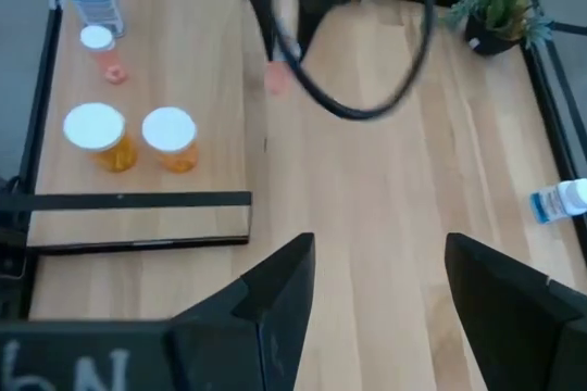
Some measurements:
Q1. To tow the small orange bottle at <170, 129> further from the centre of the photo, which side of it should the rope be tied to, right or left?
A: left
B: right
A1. A: left

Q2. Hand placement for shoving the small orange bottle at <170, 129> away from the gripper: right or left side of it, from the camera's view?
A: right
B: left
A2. A: right

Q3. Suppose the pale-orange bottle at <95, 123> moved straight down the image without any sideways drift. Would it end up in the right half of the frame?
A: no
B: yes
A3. A: no

